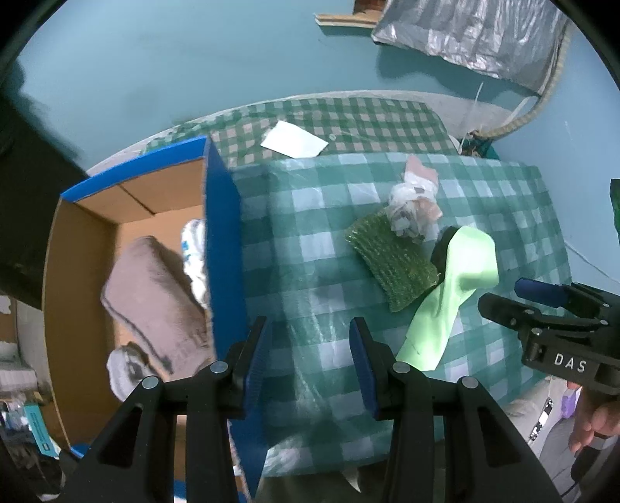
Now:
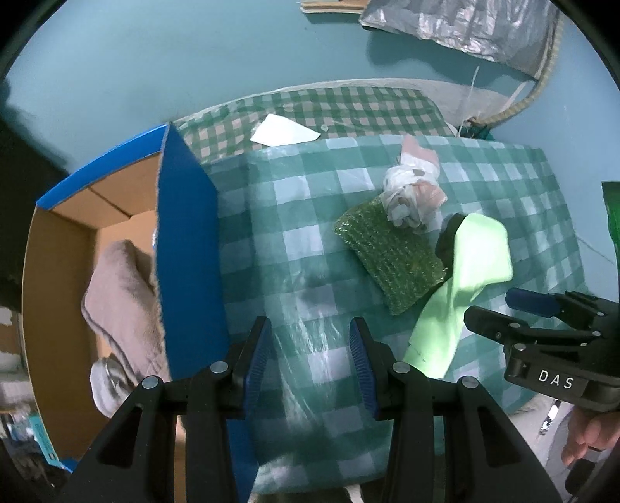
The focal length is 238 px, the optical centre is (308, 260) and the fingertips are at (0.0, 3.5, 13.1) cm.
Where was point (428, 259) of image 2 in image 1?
[424, 265]
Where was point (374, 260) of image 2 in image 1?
[378, 265]
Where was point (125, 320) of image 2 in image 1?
[152, 310]
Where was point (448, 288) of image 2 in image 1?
[441, 290]
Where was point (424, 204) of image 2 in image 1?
[422, 218]
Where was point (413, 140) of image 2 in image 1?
[416, 159]
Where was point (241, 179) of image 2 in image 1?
[262, 187]
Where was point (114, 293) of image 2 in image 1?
[140, 284]
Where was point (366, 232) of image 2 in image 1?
[372, 240]
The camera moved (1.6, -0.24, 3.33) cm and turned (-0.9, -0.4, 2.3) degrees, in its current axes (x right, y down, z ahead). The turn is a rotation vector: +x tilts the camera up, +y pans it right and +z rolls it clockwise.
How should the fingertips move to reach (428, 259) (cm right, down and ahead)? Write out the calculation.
Same point in image 1: (424, 265)
Lens distortion: small
With the camera's turn undone = (424, 265) rotated by (0.9, 0.4, -2.3) degrees = (426, 257)
Parallax in x = 426 - 428 = -2 px, too small to triangulate
Depth by eye ≈ 20.5 cm
Right of the camera ≈ 11.3 cm
Down from the camera ≈ -0.1 cm
Offset = (right, down, depth) - fingertips = (11.3, -0.1, 20.5) - (0.0, 3.5, 13.1) = (11.3, -3.6, 7.4) cm
Would closing now pinch that exact spot? no
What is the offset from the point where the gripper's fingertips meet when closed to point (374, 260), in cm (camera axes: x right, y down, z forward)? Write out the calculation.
Same point in image 1: (378, 265)
Lens distortion: small
With the camera's turn undone = (378, 265) rotated by (0.9, 0.4, -2.3) degrees = (380, 258)
Parallax in x = 380 - 374 = 6 px, too small to triangulate
Depth by eye ≈ 20.9 cm
Right of the camera = (x - centre x) × depth / focal length = (374 - 308) × 20.9 / 238 = 5.8 cm
Down from the camera = (y - centre y) × depth / focal length = (260 - 260) × 20.9 / 238 = 0.0 cm
Offset = (right, down, depth) - fingertips = (5.8, 0.0, 20.9) - (0.0, 3.5, 13.1) = (5.8, -3.5, 7.8) cm
Would closing now pinch that exact spot? no
